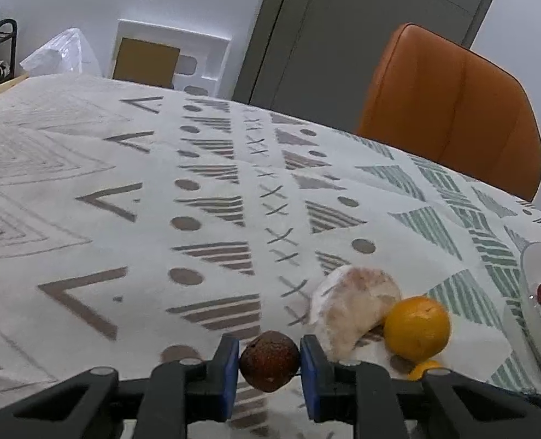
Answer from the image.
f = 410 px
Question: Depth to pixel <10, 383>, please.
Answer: Roughly 13.4 centimeters from the viewpoint.

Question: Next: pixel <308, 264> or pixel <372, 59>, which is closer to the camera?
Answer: Pixel <308, 264>, by the look of it.

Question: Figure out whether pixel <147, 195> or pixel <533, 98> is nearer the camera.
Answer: Should be pixel <147, 195>.

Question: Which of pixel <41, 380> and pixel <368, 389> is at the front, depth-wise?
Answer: Pixel <368, 389> is nearer the lens.

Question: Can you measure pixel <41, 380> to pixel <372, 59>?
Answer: Somewhere around 167.5 centimeters.

